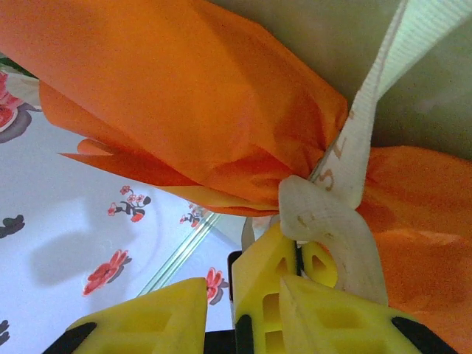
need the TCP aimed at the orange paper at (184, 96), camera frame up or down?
Up
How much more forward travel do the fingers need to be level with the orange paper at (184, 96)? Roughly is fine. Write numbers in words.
Four centimetres
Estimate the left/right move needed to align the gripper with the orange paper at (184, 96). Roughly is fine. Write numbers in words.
Two centimetres left
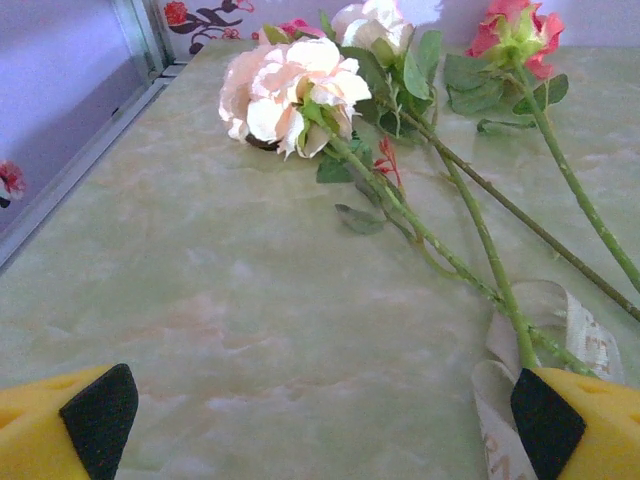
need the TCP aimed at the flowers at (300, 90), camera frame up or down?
Up
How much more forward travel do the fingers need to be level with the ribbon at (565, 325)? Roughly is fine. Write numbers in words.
Seven centimetres
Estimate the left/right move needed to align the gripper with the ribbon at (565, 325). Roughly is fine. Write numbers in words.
Eleven centimetres right
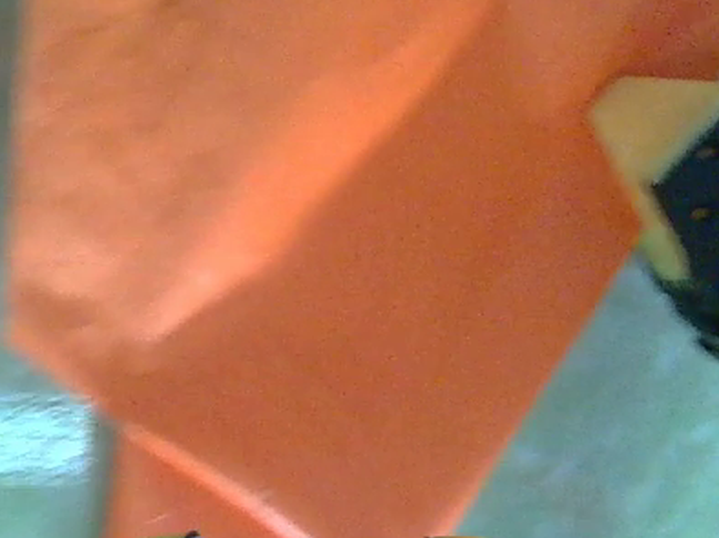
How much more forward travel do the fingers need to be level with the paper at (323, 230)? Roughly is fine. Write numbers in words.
Eleven centimetres
